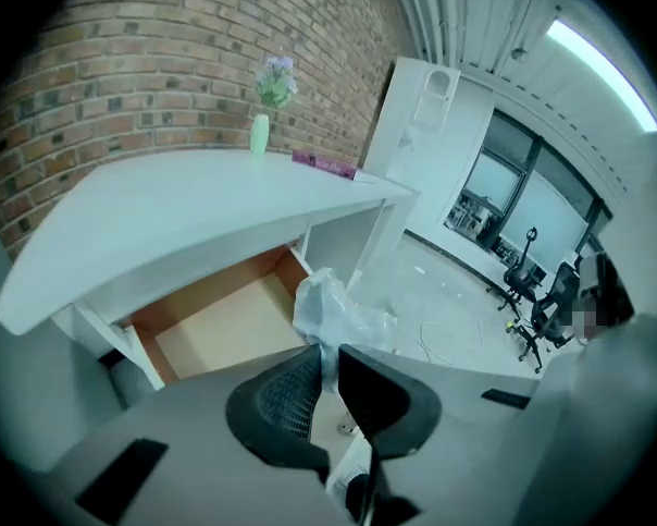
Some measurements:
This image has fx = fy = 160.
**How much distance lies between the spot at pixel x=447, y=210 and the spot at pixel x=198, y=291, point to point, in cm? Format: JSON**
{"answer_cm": 313.0}

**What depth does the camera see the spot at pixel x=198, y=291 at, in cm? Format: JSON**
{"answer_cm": 21.5}

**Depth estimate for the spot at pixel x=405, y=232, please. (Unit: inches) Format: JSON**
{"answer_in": 109.3}

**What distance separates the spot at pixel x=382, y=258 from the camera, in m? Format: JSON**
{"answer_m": 1.802}

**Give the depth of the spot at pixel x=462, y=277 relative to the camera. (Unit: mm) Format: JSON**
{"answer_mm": 2090}

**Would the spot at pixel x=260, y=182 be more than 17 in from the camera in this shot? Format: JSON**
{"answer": false}

